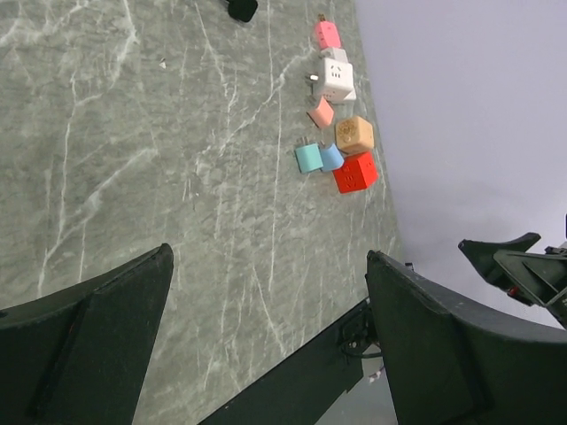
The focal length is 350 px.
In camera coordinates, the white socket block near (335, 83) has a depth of 611 millimetres.
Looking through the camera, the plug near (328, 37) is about 703 millimetres away.
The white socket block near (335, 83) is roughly 66 millimetres across.
